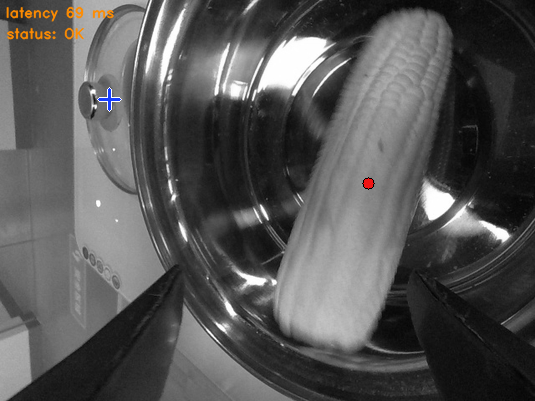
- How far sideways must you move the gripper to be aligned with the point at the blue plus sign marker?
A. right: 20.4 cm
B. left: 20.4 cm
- B
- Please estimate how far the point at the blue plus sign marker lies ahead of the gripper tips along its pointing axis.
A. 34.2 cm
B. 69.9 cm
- A
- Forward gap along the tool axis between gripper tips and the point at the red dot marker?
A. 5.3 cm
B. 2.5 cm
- A
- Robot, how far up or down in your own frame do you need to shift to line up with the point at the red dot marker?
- Up: 0.6 cm.
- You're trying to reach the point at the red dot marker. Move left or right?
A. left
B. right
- B
